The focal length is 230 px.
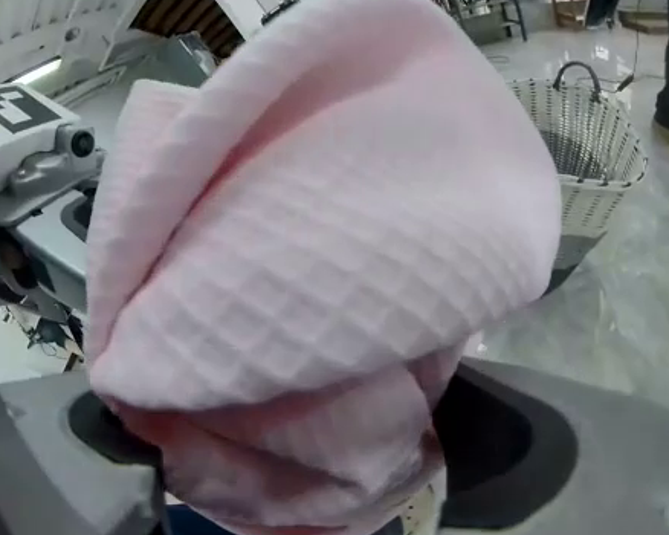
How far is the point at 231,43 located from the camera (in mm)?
2831

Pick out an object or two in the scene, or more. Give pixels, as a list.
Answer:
- white wicker basket (578, 149)
- cloth (327, 225)

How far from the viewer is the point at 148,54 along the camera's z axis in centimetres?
239.6

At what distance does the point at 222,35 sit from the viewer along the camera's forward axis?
8.455ft

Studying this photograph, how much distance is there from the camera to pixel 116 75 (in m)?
2.107
